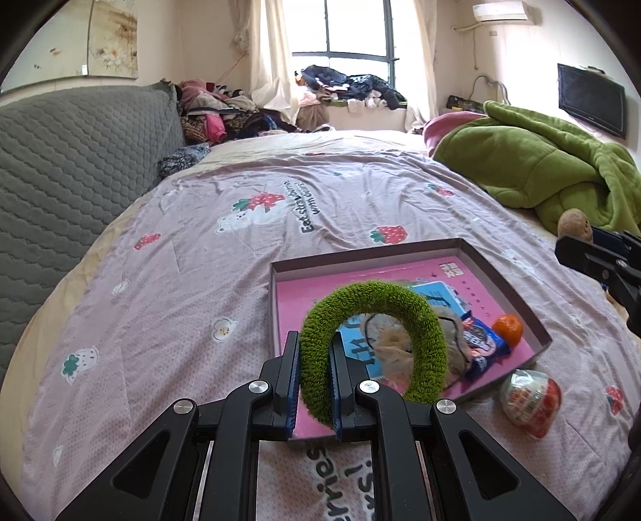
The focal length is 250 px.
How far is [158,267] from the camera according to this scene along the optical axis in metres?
0.36

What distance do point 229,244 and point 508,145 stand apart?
765 millimetres

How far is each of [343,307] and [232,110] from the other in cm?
195.6

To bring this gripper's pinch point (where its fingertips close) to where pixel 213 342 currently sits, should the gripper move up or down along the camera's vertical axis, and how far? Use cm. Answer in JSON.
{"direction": "down", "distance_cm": 3.9}

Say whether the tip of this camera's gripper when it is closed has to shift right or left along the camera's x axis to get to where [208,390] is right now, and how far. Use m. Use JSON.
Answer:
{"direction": "left", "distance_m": 0.106}

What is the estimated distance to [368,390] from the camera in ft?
0.25

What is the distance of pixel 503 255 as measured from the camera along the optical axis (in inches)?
13.62

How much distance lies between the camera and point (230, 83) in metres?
1.79

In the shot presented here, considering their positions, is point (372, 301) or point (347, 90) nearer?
point (372, 301)

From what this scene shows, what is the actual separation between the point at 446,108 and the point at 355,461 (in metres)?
3.37

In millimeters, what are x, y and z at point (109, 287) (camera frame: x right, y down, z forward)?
(-368, 22, 324)

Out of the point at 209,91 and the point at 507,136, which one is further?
the point at 209,91

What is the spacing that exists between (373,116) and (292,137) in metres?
1.66

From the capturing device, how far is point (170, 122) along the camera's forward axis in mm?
1057

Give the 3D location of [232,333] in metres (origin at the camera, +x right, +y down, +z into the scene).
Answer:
(-0.095, 0.066, 0.263)

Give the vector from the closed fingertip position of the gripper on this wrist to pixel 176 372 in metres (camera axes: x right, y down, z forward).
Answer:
(-0.148, 0.067, 0.086)

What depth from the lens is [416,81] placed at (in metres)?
2.06

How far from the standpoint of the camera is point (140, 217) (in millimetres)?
524

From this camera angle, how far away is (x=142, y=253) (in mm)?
395

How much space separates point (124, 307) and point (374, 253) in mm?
382

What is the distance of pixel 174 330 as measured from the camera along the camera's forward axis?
0.862ft

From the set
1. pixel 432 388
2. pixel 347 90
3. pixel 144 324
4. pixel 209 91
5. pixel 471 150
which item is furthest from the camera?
pixel 347 90

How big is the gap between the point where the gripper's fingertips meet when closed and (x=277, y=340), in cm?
12.6

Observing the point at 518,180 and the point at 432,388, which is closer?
the point at 432,388

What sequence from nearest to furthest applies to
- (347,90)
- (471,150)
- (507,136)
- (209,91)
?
(507,136)
(471,150)
(209,91)
(347,90)

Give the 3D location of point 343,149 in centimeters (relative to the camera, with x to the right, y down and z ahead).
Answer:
(11.6, -53.6, 95.5)

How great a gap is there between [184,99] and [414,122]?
7.942 feet
